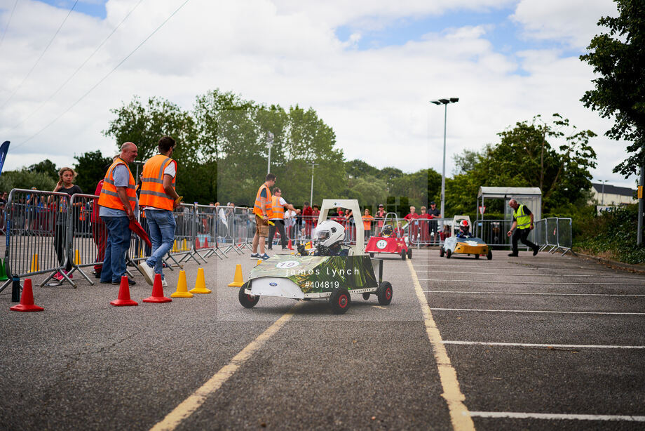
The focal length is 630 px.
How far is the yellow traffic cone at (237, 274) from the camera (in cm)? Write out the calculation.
Edge pixels: (240, 264), (231, 286)
Real size ≈ 40.4 cm
Size in pixels = √((240 - 231)² + (286 - 264)²) = 24 px
Distance from the camera = focal length × real size / size in pixels = 630 × 40.4 / 24 = 1060.5 cm
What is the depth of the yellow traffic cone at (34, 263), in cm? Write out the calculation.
Edge pixels: (33, 253), (34, 271)
Real size ≈ 26.3 cm
Size in pixels = √((34 - 33)² + (271 - 253)²) = 18 px
Distance from the camera = focal length × real size / size in pixels = 630 × 26.3 / 18 = 920.5 cm
